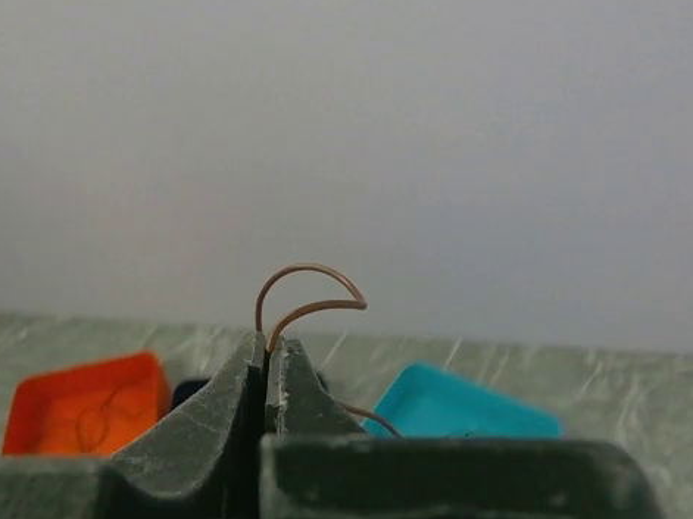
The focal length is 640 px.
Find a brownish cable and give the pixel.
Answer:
(306, 288)

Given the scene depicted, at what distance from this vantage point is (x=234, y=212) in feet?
2.567

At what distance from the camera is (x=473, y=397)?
28.70 inches

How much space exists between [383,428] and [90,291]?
1.582ft

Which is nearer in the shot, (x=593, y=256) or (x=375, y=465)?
(x=375, y=465)

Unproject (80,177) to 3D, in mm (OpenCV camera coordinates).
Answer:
(-339, -105, 788)

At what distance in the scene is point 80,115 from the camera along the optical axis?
73.1cm

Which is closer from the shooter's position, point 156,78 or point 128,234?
point 156,78

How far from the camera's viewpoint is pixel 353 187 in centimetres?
73.2

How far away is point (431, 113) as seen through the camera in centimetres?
66.3

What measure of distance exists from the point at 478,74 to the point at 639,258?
282mm

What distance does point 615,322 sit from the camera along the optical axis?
0.788 meters

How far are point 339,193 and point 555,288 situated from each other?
28.0 cm

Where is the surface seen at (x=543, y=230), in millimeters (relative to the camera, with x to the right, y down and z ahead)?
(217, -32, 727)

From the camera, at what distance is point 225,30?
2.100 ft

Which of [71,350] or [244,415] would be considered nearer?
[244,415]

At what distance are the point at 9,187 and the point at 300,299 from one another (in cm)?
41.7

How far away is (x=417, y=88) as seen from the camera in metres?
0.649
